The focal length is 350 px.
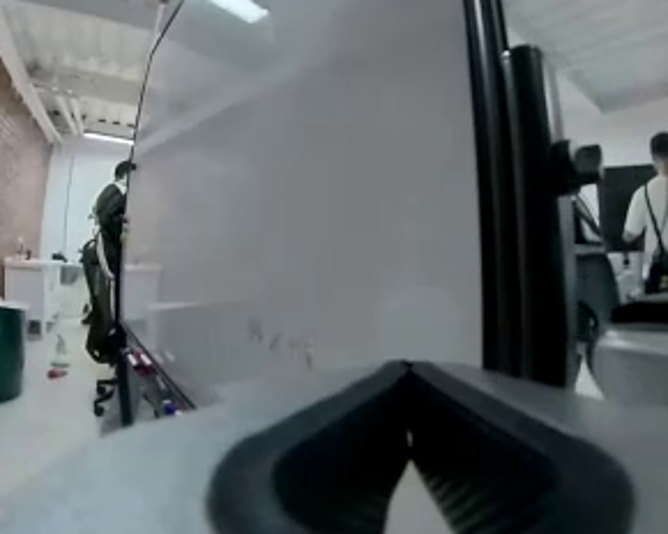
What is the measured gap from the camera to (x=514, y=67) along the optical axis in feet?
0.36

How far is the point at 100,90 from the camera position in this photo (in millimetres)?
2903

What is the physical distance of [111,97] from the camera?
297.5cm

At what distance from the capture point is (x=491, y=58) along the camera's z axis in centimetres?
11.9

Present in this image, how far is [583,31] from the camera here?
176.0cm

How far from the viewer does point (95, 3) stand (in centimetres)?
172.3

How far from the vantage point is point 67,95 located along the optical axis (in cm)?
276.1

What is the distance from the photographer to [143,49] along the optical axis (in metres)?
2.45

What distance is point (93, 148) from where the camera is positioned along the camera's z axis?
3.62 metres
